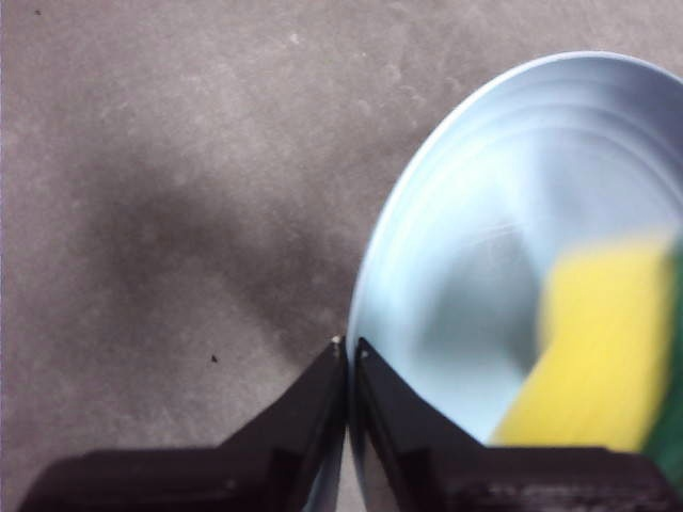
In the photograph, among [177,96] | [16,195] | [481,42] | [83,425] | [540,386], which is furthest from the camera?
[481,42]

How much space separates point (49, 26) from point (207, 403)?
0.833 ft

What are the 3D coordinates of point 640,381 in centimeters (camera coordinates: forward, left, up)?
(16.1, -9.6, -4.1)

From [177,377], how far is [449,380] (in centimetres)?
14.9

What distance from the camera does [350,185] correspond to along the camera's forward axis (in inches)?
11.99

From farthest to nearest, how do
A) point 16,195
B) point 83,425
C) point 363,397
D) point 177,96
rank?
point 177,96
point 16,195
point 83,425
point 363,397

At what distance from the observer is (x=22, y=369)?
0.24 meters

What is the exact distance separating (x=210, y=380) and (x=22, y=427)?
87mm

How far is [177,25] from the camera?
32.1 cm

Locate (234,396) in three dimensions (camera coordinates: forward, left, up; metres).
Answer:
(0.250, 0.060, -0.072)

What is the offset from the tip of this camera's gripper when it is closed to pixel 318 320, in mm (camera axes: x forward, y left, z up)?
(139, 17, -9)

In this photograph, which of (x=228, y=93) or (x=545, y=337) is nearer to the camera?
(x=545, y=337)

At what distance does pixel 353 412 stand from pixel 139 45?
0.29 m

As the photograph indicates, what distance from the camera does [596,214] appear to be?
0.606ft

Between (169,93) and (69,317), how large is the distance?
14.7cm

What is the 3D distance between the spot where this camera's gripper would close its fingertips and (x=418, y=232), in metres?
0.05

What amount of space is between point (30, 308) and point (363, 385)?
218mm

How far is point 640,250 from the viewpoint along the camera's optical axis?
0.18m

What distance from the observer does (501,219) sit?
17.3 cm

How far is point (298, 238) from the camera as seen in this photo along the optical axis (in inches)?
11.19

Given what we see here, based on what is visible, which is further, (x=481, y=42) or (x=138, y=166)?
(x=481, y=42)

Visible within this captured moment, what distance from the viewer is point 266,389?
25.4 cm

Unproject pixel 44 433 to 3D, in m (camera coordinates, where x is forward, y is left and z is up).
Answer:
(0.230, 0.145, -0.084)

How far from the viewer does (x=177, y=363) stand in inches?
9.83

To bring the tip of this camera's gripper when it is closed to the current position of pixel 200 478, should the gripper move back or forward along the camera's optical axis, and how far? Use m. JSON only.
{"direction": "back", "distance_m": 0.079}

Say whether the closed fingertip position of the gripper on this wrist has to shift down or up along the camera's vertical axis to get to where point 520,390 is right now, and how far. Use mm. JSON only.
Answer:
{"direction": "down", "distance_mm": 20}

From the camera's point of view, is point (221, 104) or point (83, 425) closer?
point (83, 425)
